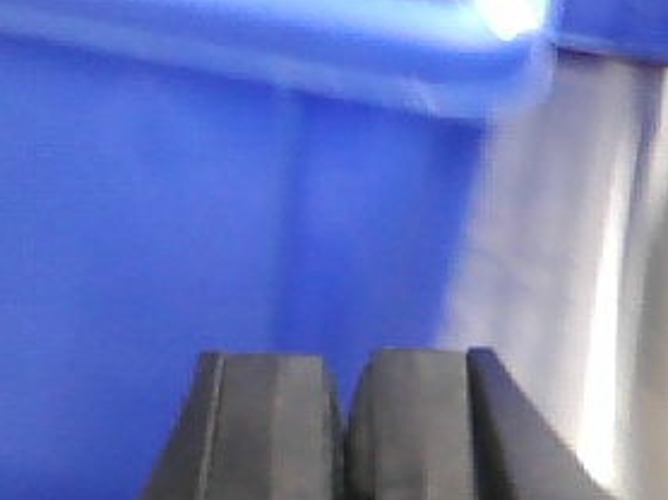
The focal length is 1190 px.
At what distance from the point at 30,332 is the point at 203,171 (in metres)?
0.061

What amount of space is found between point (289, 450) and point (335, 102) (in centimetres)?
13.1

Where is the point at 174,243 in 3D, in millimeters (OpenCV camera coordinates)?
(-33, -1, 249)

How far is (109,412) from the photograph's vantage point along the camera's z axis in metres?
0.276

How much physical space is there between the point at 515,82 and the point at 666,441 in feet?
0.681

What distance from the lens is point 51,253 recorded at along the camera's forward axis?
258mm

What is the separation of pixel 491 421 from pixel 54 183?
163mm

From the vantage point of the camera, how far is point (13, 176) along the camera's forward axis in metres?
0.249

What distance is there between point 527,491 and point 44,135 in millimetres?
171

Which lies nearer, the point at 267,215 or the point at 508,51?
the point at 508,51

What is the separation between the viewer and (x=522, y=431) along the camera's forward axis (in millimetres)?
102

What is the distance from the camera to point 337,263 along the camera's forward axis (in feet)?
0.803

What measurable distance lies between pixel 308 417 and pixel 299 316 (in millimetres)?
149

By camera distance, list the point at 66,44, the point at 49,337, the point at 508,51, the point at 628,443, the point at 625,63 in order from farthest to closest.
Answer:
1. the point at 625,63
2. the point at 628,443
3. the point at 49,337
4. the point at 66,44
5. the point at 508,51

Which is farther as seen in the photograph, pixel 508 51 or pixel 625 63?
pixel 625 63

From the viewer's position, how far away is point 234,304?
9.97 inches

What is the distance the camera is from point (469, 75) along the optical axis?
0.199 metres

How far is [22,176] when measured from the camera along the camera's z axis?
0.814 feet

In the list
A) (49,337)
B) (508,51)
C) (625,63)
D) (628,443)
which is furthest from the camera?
(625,63)

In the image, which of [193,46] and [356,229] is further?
[356,229]

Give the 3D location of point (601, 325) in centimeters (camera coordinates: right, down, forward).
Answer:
(9.4, 2.6, 42.2)

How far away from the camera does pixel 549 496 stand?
0.092 metres

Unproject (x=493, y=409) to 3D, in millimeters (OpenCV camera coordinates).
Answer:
(14, 14, 106)
